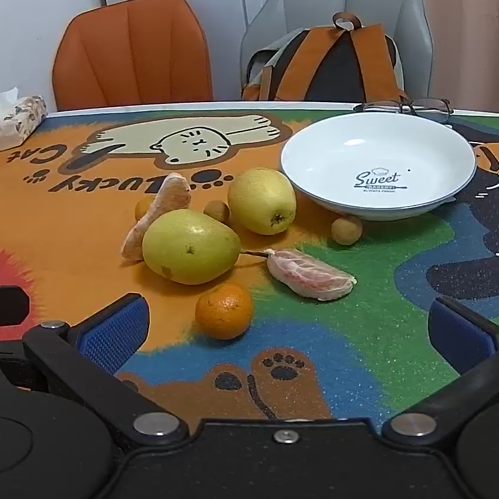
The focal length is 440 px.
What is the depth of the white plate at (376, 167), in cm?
44.7
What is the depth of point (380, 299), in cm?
32.9
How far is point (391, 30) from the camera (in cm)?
90.5
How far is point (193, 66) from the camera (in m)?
1.18
